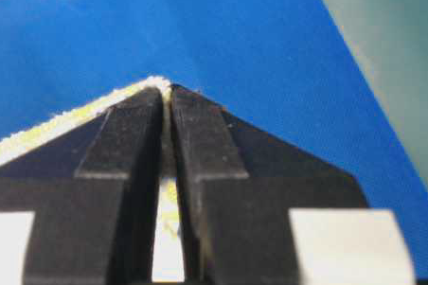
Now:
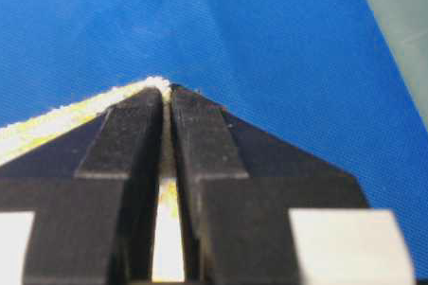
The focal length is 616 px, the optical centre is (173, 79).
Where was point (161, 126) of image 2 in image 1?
on the gripper
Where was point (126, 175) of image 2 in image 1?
on the gripper
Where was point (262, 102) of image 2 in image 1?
out of view
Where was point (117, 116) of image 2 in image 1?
on the gripper
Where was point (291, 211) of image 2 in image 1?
on the gripper
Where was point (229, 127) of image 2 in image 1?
on the gripper
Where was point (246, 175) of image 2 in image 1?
on the gripper
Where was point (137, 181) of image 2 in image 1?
on the gripper
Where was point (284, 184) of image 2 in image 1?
on the gripper
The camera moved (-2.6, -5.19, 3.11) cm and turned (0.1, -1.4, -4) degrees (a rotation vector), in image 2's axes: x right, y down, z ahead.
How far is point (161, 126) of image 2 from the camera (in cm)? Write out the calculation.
In image 1: it moves with the camera, so can't triangulate
Depth by eye ≈ 13.0 cm
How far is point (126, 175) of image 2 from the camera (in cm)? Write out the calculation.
In image 1: it moves with the camera, so can't triangulate
Depth by eye ≈ 8.9 cm
